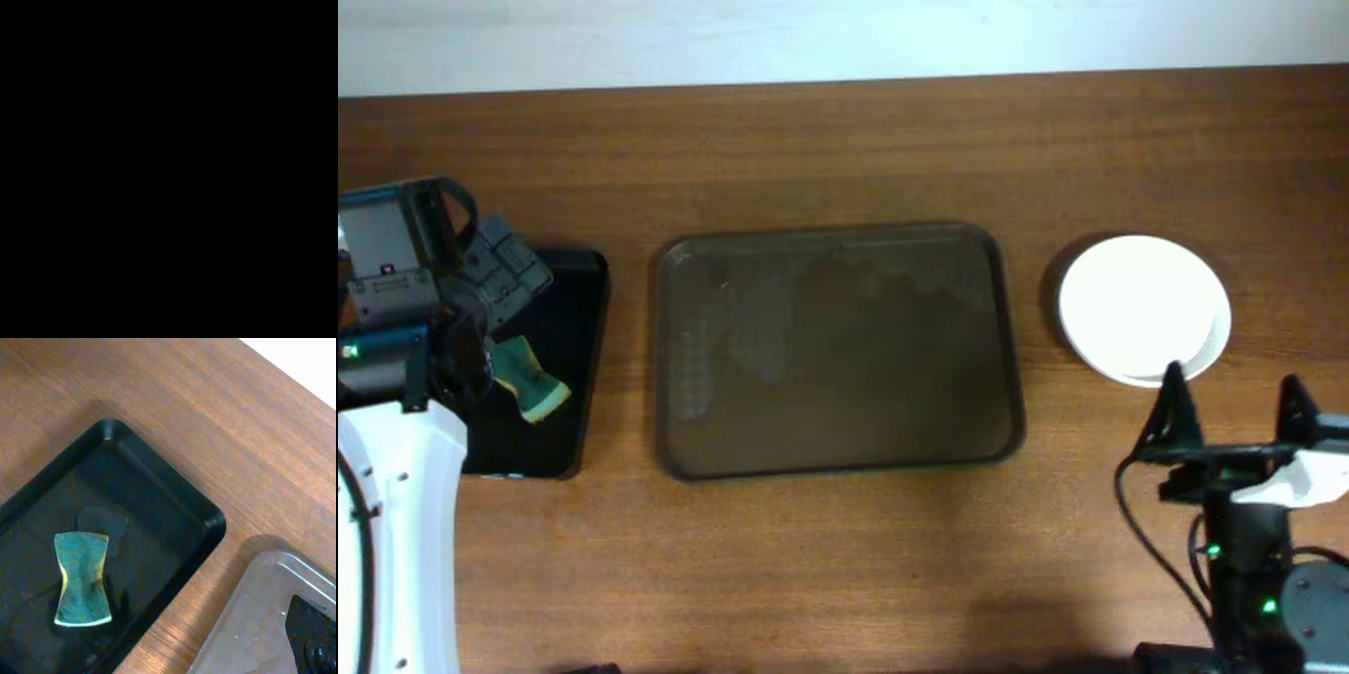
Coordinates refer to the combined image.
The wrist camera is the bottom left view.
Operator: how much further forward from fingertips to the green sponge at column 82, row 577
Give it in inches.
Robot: That'd be 6.6 inches.
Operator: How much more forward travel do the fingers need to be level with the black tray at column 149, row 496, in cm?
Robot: Around 26.2 centimeters to go.
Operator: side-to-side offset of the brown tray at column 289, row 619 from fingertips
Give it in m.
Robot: From here, 0.048 meters to the right.
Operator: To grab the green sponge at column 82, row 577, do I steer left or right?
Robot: For the green sponge at column 82, row 577, it's left.
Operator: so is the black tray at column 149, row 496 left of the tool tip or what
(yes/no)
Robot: No
